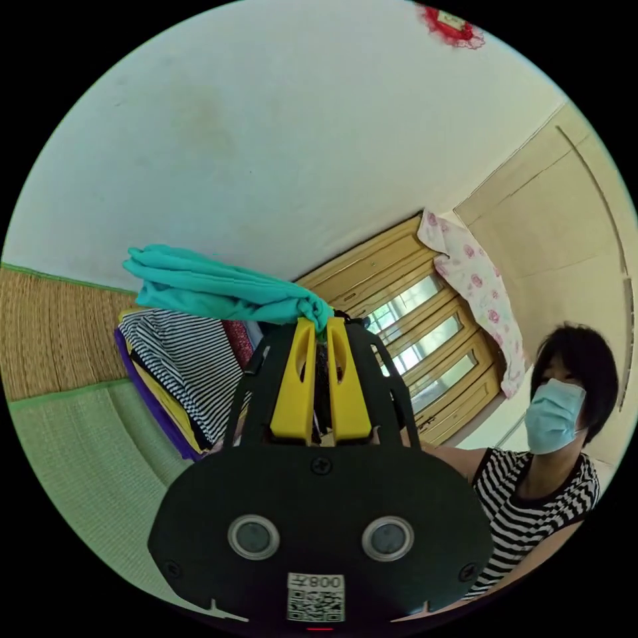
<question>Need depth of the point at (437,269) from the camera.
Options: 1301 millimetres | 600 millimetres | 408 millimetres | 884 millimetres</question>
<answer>1301 millimetres</answer>
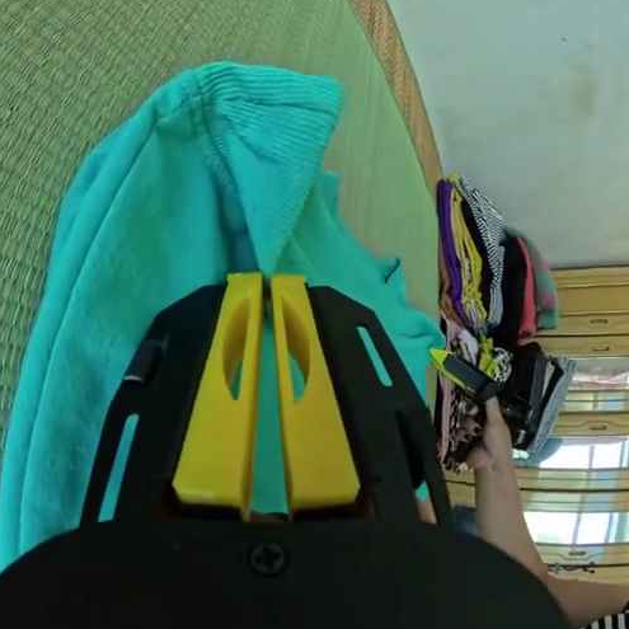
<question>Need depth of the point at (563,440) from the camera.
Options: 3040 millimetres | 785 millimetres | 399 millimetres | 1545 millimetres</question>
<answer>1545 millimetres</answer>
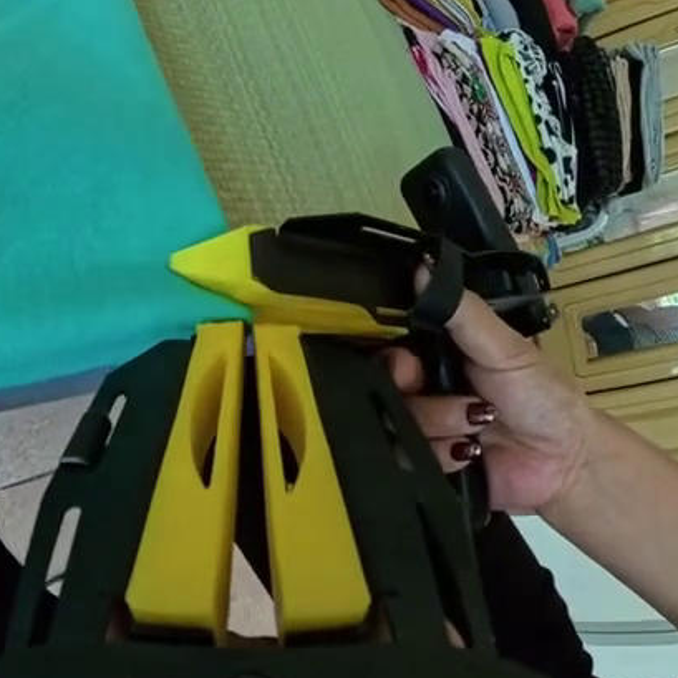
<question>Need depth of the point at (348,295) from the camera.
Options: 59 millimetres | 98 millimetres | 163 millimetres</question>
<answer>163 millimetres</answer>
